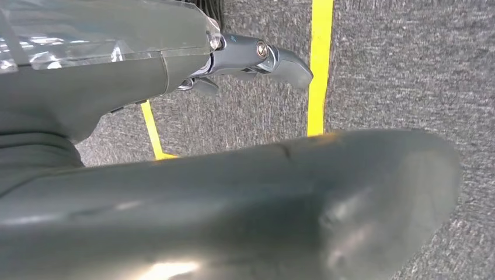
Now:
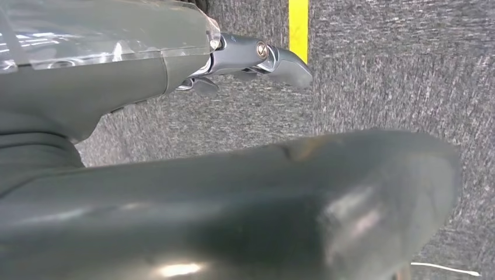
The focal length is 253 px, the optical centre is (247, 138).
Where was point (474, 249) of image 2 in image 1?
out of view
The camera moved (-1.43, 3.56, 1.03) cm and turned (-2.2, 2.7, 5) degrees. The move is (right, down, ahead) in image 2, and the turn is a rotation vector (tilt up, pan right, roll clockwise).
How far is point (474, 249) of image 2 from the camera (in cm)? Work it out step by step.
Same point in image 1: out of view, so can't triangulate
Depth by eye ≈ 36.9 cm
